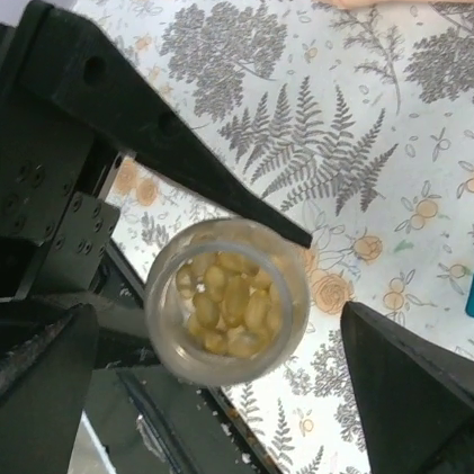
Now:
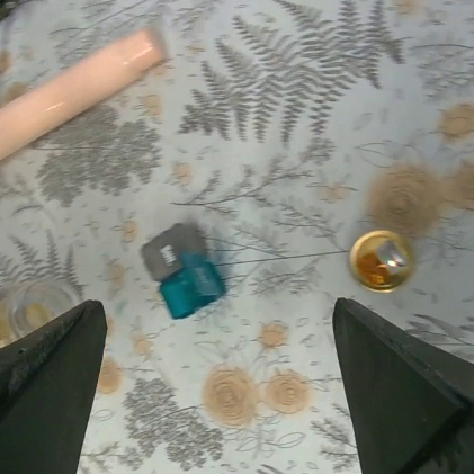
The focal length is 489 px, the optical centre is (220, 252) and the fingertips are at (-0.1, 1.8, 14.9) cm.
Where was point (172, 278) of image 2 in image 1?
out of view
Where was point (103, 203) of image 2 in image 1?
[472, 127]
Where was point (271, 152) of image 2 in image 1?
out of view
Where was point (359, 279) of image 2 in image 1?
out of view
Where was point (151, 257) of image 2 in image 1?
out of view
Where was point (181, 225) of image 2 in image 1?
out of view
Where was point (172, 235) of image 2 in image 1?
out of view
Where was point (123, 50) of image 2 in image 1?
out of view
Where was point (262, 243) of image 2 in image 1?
out of view
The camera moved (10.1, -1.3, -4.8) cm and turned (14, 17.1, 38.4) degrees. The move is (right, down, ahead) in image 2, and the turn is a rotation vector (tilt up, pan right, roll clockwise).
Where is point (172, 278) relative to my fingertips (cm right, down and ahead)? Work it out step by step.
Same point in image 1: out of view, so can't triangulate
Estimated depth ≈ 31.8 cm
Right of the camera = (x - centre x) × depth / focal length = (172 - 220) × 31.8 / 489 = -3.1 cm
Down from the camera = (y - centre y) × depth / focal length = (278 - 252) × 31.8 / 489 = 1.7 cm
From the fingertips = (right, down, depth) - fingertips = (-3.1, 1.7, 31.8) - (-0.1, 1.8, 14.9) = (-3.0, -0.1, 16.9) cm
Is that point where the fingertips would close? no
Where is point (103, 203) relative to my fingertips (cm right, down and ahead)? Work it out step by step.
Same point in image 1: (472, 127)
Lens distortion: small
With the camera's turn undone = (472, 127) rotated by (-14, -17.1, -38.4) degrees = (232, 178)
Disparity in x = 232 - 103 = 129 px
Pixels from centre = 232 - 220 = 12 px
Depth = (focal length × move right - pixels from centre × move ahead) / disparity = (489 × 10.1 - 12 × (-4.8)) / 129 = (4938.9 - (-57.6)) / 129 = 4996.5 / 129 = 38.7 cm
Right of the camera = (x - centre x) × depth / focal length = (103 - 220) × 38.7 / 489 = -9.3 cm
Down from the camera = (y - centre y) × depth / focal length = (203 - 252) × 38.7 / 489 = -3.9 cm
From the fingertips = (right, down, depth) - fingertips = (-9.3, -3.9, 38.7) - (-0.1, 1.8, 14.9) = (-9.2, -5.7, 23.8) cm
Is that point where the fingertips would close? no
